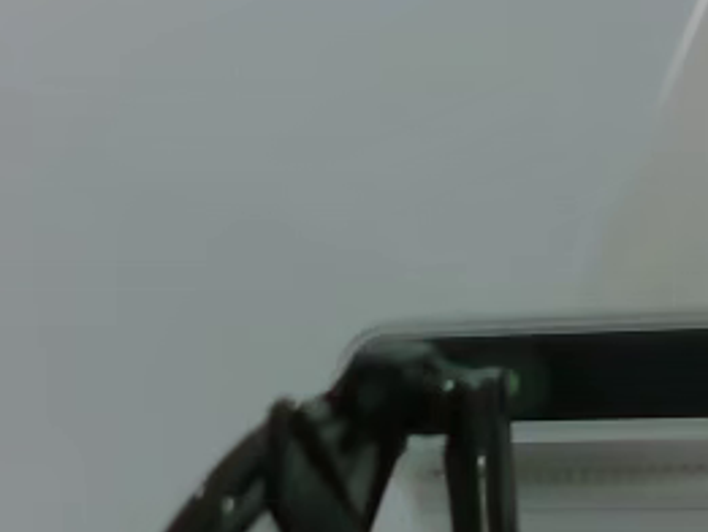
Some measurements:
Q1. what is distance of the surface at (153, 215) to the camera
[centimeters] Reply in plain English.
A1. Somewhere near 73.7 cm.

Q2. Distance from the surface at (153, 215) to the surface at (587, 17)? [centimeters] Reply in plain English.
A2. Best guess: 21.1 cm.

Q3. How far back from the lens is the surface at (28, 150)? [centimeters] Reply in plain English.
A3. 74.4 cm from the camera.

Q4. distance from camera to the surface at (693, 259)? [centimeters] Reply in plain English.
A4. Maybe 172.4 cm.

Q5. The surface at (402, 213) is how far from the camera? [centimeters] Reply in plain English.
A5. The depth is 73.2 cm.

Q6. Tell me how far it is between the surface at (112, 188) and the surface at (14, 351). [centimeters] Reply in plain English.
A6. They're about 8.4 cm apart.

